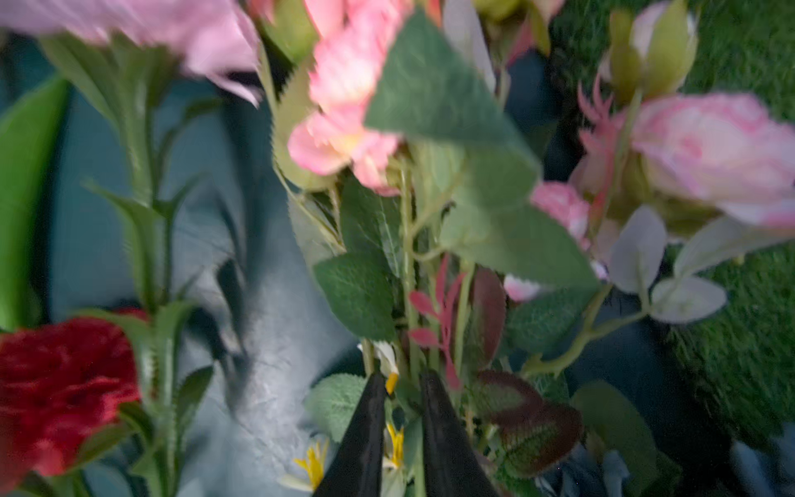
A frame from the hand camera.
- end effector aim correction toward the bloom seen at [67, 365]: left by 11.0 cm / up by 1.1 cm
